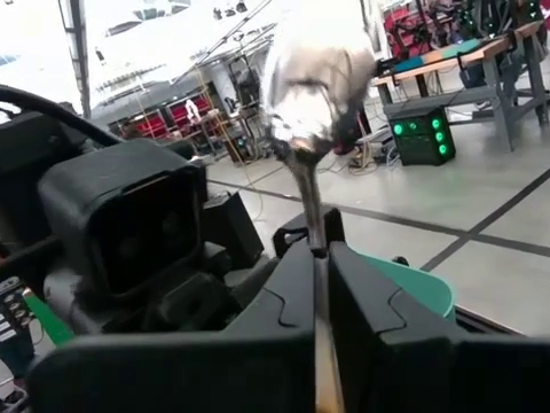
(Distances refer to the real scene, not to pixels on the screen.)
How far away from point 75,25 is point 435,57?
3498mm

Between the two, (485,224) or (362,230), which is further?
(362,230)

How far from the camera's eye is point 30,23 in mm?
3887

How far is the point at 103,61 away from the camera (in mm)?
4555

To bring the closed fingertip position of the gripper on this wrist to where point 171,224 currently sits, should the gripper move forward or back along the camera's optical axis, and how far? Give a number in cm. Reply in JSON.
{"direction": "forward", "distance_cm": 4.2}

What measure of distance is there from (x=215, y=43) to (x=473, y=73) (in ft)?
10.86

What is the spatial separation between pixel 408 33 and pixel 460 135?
109.4 cm

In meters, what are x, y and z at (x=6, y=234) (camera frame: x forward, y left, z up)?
(0.174, 0.124, -0.013)

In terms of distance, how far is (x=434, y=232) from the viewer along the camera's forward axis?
7.406 feet

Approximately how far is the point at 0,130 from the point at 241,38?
5.40 meters

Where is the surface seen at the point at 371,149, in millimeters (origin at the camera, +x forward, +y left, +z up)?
(3985, -1039, 608)

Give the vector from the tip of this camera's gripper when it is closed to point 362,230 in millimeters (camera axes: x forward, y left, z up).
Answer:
(2563, -616, -150)

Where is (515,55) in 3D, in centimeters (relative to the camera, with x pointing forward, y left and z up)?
(281.7, -185.3, 116.2)

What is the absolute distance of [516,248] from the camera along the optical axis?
1.82 m

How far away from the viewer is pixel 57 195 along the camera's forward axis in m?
0.14

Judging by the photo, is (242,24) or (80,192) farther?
(242,24)

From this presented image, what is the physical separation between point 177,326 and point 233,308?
2.1 centimetres

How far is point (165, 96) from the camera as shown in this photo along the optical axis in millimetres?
4896

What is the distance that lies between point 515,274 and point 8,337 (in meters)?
2.34

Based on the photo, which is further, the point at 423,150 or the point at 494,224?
the point at 423,150

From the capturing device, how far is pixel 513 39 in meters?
2.67

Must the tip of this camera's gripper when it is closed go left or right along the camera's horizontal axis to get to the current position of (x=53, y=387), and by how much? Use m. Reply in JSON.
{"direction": "left", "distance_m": 0.034}

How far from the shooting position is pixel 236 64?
202.54 inches

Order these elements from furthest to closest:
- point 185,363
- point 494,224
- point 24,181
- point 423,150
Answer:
point 423,150
point 494,224
point 24,181
point 185,363

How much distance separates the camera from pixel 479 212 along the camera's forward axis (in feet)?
7.38

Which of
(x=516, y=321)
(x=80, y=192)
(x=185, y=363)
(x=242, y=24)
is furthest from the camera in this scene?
(x=242, y=24)

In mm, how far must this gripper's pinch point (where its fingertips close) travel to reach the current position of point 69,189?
93
